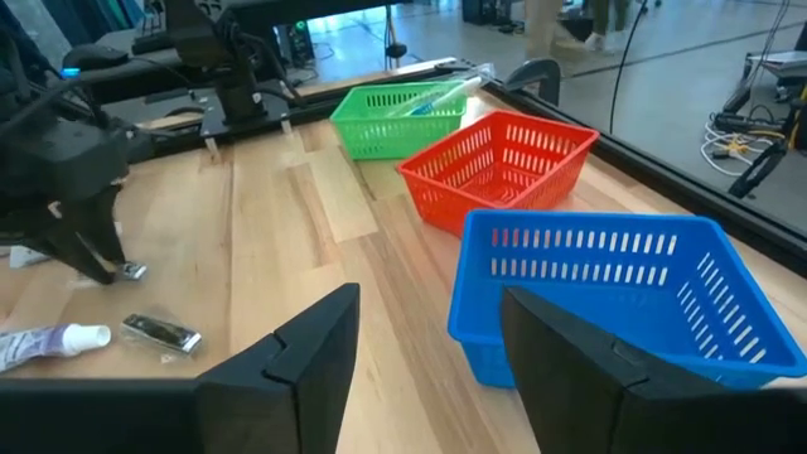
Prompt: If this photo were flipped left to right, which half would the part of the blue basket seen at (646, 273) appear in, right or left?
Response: Left.

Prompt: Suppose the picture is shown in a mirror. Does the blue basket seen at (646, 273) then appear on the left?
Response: Yes.

